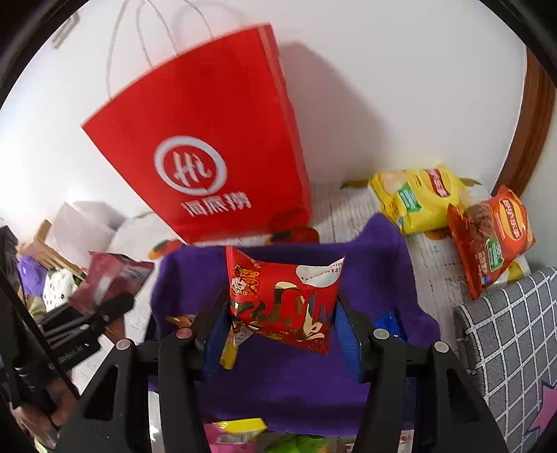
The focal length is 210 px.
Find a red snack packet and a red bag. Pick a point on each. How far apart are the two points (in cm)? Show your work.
Red snack packet: pixel (284, 301), depth ≈ 9.3 cm
Red bag: pixel (209, 146), depth ≈ 18.8 cm
Gap across the image ≈ 13.8 cm
Depth gap = 18.8 − 9.3 = 9.5 cm
Total distance = √(gap across the image² + depth gap²) = √(13.8² + 9.5²) = 16.8 cm
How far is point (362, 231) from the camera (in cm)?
26.9
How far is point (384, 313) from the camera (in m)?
0.212
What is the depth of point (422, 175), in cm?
26.2
